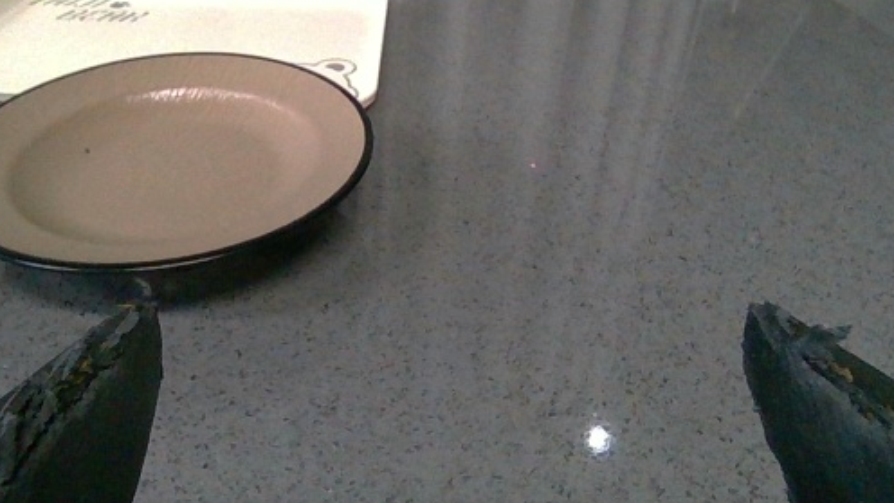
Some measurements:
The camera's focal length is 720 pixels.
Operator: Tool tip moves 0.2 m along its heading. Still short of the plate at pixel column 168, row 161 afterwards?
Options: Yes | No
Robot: Yes
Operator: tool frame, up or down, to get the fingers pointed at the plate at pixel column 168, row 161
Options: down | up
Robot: down
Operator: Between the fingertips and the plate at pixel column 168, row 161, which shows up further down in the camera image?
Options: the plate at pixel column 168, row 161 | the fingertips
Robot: the fingertips
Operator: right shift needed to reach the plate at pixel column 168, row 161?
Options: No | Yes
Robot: No
